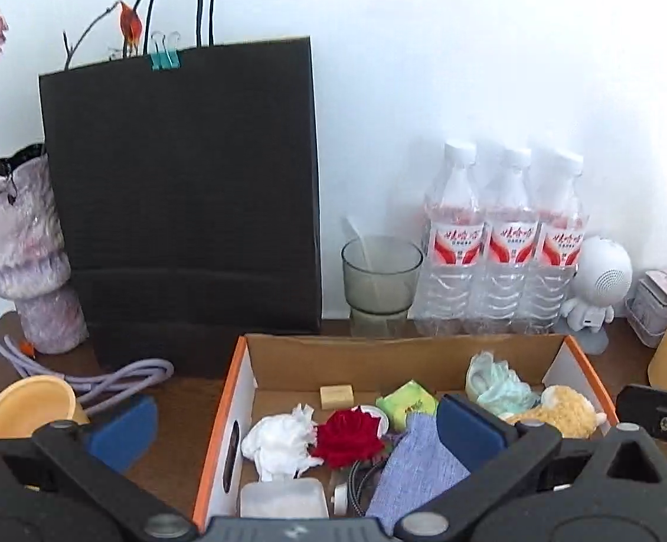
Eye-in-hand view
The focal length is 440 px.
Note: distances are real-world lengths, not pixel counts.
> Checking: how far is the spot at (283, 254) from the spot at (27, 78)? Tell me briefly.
Close to 15 inches.
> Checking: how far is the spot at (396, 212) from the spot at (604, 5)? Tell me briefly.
Close to 14 inches.
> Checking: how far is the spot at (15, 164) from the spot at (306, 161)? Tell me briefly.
Close to 14 inches.
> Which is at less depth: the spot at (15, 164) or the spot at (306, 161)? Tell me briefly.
The spot at (306, 161) is nearer the lens.
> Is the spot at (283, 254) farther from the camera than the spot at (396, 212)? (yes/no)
No
